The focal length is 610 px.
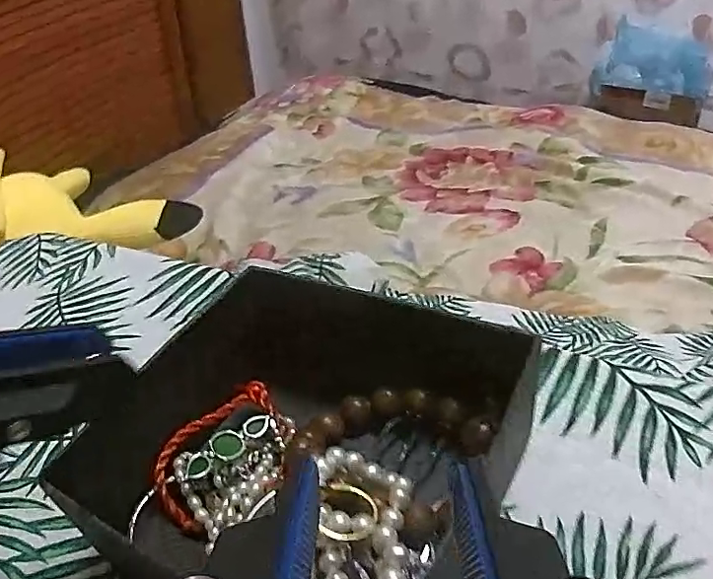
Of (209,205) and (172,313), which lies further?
(209,205)

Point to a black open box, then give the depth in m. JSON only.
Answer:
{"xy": [371, 325], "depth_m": 0.236}

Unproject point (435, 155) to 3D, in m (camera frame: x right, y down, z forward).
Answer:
(0.152, -0.263, 1.164)

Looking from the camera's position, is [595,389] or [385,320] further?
[595,389]

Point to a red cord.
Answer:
(193, 443)

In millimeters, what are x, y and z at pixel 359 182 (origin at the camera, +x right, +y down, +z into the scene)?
(5, -194, 1099)

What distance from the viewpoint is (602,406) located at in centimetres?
24.4

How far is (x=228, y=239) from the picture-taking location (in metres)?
0.942

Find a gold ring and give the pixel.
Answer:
(348, 512)

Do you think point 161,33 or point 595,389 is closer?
point 595,389

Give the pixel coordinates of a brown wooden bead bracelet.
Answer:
[410, 408]

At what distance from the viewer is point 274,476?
0.217 meters

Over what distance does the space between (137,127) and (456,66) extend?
1203 millimetres

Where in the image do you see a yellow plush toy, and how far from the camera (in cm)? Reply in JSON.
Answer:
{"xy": [16, 216], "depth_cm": 66.7}

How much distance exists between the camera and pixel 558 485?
0.709 ft

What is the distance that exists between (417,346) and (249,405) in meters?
0.077

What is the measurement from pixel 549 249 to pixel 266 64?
184.1cm

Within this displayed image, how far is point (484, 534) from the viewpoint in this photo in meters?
0.095

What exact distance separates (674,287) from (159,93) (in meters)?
1.110

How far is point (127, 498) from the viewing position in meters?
0.213

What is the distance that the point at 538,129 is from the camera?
3.973 feet

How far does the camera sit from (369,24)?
2059mm
